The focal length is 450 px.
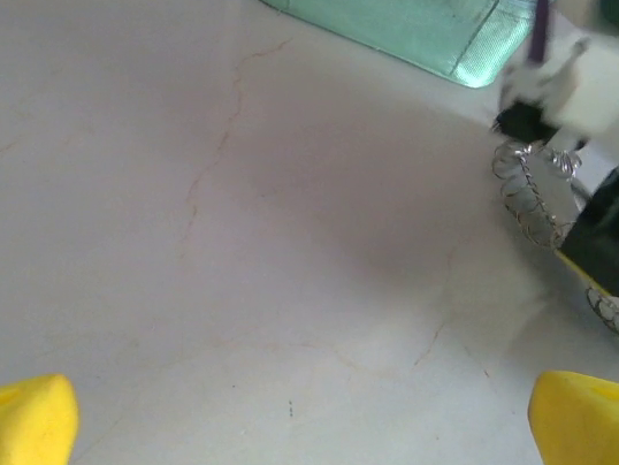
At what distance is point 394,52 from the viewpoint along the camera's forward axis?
39.9 cm

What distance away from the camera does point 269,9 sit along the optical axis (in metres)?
0.392

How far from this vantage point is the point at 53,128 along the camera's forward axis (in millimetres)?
258

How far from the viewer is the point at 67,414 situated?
9.1cm

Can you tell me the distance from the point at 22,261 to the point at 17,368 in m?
0.052

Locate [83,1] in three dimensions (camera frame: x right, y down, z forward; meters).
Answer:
(-0.169, -0.172, 0.328)

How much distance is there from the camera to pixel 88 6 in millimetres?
326

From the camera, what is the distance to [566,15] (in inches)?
25.57

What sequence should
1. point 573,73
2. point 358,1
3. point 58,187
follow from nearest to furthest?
1. point 573,73
2. point 58,187
3. point 358,1

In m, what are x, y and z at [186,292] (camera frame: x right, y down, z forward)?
(-0.062, 0.031, 0.229)

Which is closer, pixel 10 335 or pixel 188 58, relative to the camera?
pixel 10 335

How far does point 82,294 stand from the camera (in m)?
0.212

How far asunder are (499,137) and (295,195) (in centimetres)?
20.8

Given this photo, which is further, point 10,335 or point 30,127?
point 30,127

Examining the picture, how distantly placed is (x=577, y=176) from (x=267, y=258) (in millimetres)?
294

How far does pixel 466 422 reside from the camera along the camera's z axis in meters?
0.236

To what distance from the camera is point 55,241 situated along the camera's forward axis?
0.730 feet

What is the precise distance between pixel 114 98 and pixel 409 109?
0.736 feet

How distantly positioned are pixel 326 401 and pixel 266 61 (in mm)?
255

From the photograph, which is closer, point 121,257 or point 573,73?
point 573,73

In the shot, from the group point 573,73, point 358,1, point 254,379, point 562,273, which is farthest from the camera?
point 358,1

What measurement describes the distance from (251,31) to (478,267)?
10.01 inches

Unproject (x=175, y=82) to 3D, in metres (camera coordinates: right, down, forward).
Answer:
(-0.093, -0.104, 0.309)
